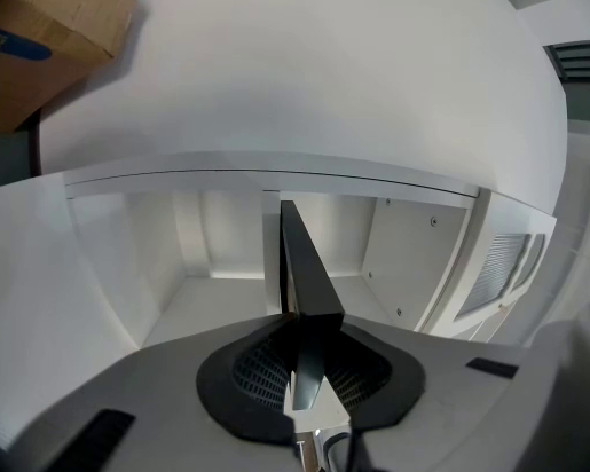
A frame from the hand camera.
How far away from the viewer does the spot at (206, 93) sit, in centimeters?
about 26.4cm
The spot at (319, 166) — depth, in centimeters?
about 13.2cm
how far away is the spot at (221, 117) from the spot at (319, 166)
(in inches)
about 11.3in
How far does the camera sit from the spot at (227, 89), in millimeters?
about 268mm
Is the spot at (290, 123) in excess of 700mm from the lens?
no
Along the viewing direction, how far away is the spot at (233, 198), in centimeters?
about 37.4cm
